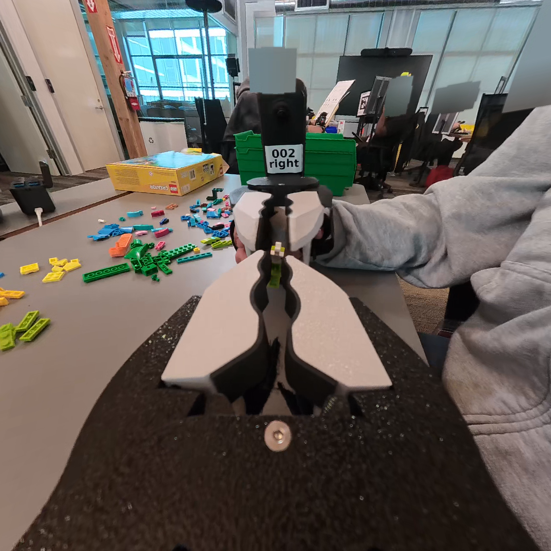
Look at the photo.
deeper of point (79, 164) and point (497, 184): point (79, 164)
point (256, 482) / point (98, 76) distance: 5.73 m
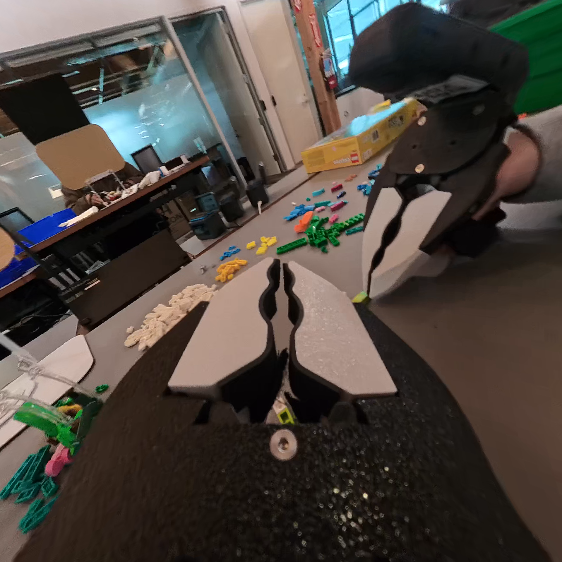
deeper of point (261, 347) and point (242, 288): point (242, 288)
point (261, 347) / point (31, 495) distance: 0.27 m
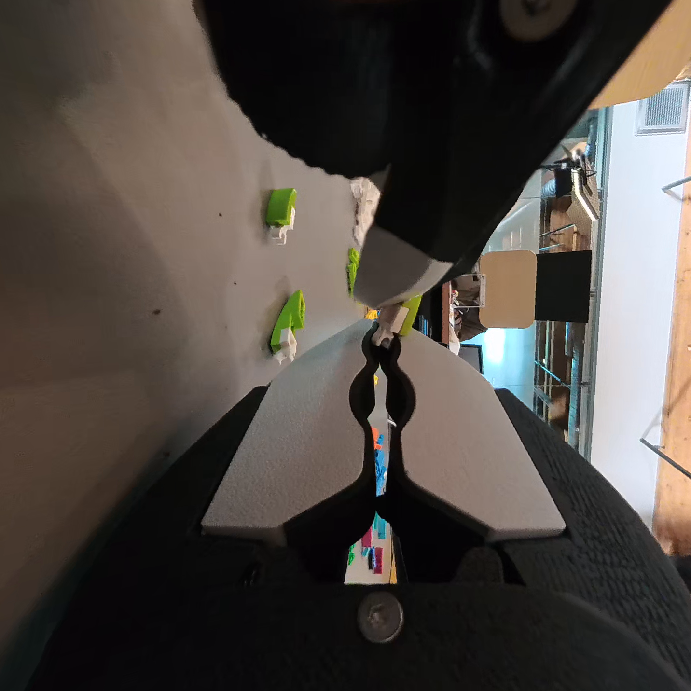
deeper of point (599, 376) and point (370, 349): point (599, 376)
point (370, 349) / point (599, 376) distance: 4.33 m
